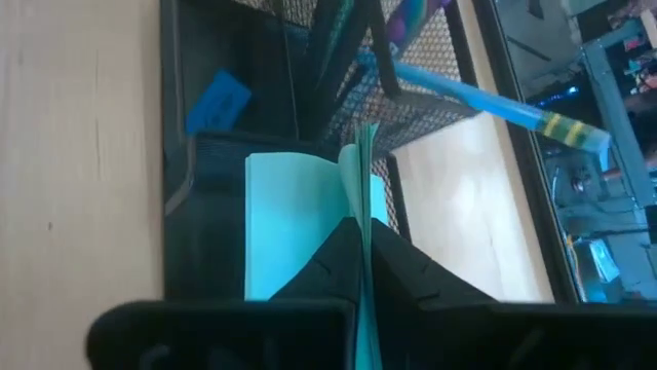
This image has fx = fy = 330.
> How far is point (95, 209) from me, looking through this camera? Give it in meters. A rough figure will do.
About 0.13 m.
> I want to know how far point (482, 222) is from the camera. Give it in meters. A rough figure will do.
I'd estimate 0.31 m.
> closer to camera: point (647, 80) or point (22, 318)?
Point (22, 318), it seems.
> I'd like the distance from the camera to point (188, 225). Give it in meters. A rough figure will do.
Approximately 0.14 m.
> Does point (71, 283) or point (147, 209) sit farther from the camera?
It would be point (147, 209).
